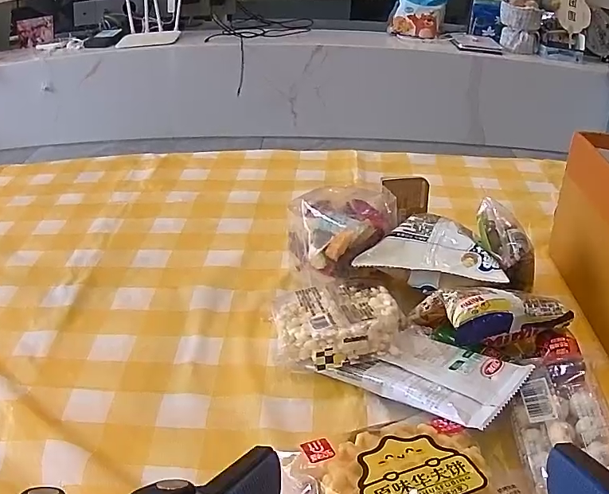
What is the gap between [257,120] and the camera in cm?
176.6

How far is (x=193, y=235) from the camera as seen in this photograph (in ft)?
1.66

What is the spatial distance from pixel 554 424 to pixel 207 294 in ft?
0.84

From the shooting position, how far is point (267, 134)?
1.79 meters

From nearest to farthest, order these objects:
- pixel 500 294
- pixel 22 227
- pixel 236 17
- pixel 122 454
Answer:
pixel 122 454 → pixel 500 294 → pixel 22 227 → pixel 236 17

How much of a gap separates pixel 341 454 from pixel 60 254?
32.1cm

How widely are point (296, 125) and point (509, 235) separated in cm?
143.8

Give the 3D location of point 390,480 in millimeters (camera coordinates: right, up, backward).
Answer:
(39, -112, -267)

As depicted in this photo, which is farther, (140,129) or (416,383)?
(140,129)

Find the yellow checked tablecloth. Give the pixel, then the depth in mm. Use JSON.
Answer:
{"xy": [13, 293], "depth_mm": 439}

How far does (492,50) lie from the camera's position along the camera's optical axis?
5.497 feet

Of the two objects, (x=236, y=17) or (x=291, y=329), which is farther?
(x=236, y=17)

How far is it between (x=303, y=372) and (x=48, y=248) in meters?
0.28

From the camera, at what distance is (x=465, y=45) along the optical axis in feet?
5.54

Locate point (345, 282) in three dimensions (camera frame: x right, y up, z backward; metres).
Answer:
(0.028, -0.025, -0.411)

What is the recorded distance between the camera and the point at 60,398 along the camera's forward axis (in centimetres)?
34.3

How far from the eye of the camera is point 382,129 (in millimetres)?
1766

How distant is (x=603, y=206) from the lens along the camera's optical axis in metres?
0.38
